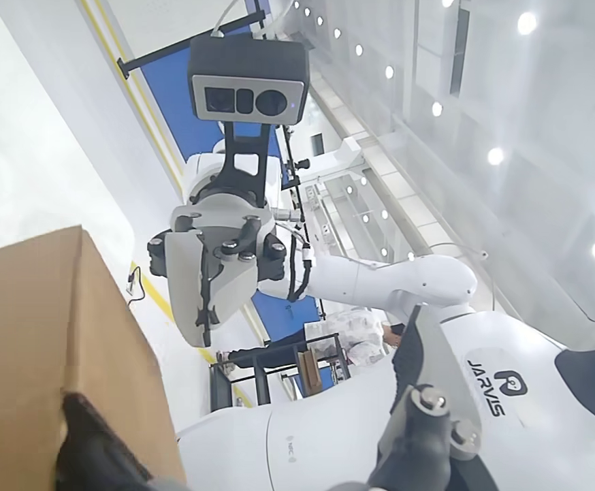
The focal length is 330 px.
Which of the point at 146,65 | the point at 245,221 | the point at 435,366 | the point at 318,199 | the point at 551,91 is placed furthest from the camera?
the point at 318,199

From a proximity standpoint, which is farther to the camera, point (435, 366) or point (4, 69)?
point (4, 69)

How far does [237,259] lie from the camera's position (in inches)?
8.36

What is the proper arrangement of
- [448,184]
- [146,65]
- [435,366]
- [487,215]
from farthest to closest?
[448,184], [487,215], [146,65], [435,366]

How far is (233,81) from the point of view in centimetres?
18.7

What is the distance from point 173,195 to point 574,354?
125.89 inches

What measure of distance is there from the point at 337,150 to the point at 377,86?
1.349 meters

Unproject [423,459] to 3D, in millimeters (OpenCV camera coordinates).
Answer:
(27, 45, 65)

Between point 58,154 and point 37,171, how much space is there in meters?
0.079

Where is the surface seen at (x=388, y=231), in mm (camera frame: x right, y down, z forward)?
(1745, -259, 6626)

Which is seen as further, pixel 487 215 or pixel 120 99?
pixel 487 215

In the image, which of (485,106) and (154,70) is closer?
(154,70)

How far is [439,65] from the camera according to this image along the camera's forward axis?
553.8 cm

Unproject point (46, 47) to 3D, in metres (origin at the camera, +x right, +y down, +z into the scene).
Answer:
(-1.443, -1.164, 1.820)

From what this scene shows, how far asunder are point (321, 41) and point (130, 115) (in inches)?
238.29

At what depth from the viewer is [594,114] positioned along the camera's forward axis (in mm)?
3830

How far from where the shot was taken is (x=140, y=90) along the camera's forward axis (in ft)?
8.881

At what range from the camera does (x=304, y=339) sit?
2756 millimetres

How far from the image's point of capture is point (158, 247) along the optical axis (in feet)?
0.637

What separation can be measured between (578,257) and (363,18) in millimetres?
5286

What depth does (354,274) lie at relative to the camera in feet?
2.067

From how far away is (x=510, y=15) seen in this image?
4361mm

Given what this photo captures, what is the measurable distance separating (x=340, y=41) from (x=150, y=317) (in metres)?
7.211
